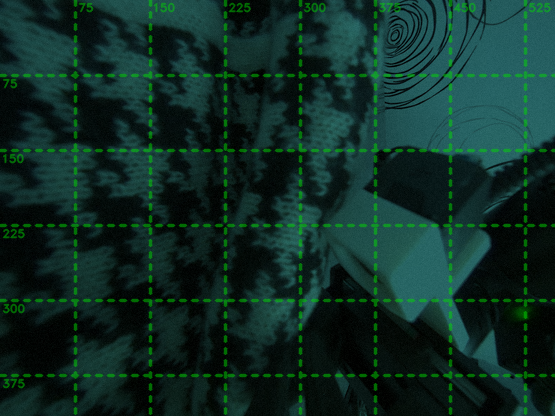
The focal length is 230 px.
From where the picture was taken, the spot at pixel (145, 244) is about 87 mm away.
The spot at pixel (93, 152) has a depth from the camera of 74 mm.
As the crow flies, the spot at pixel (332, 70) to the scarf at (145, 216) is 77 mm.
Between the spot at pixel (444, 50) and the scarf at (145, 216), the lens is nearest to the scarf at (145, 216).
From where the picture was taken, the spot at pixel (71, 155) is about 72 mm away.
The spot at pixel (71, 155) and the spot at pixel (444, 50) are 656 mm apart.
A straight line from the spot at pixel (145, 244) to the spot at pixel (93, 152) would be 32 mm long.
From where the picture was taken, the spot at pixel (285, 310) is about 78 mm away.
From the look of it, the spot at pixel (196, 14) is 88 mm from the camera.
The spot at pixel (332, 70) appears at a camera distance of 71 mm.
